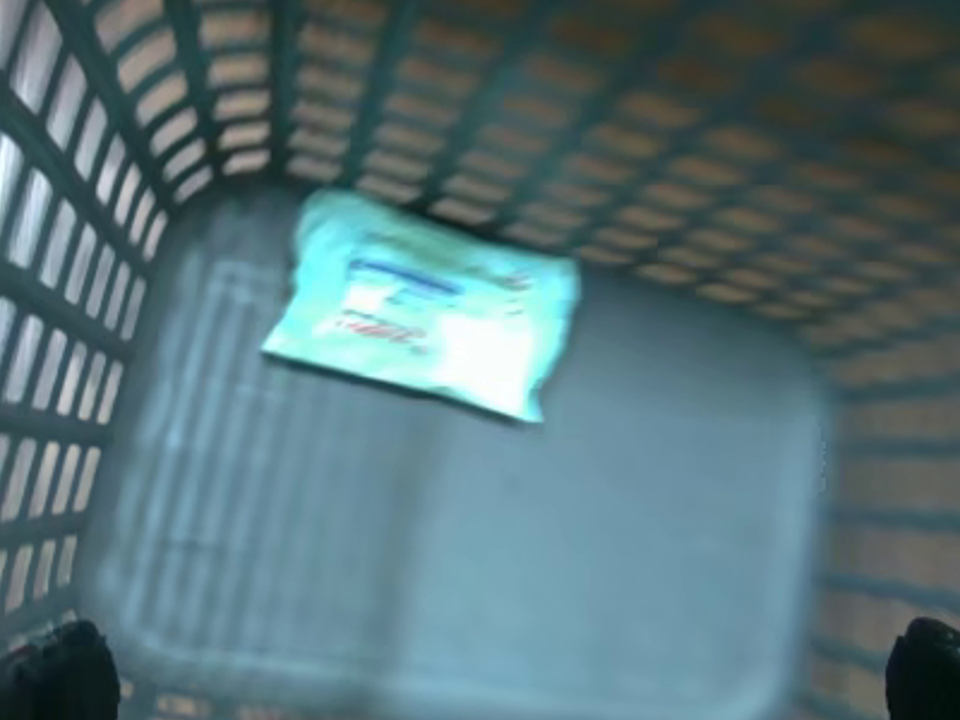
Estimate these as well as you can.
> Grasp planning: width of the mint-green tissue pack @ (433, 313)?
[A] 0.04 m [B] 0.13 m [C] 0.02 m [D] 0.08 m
D
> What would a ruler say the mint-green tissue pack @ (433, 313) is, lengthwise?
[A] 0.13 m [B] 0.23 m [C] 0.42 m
A
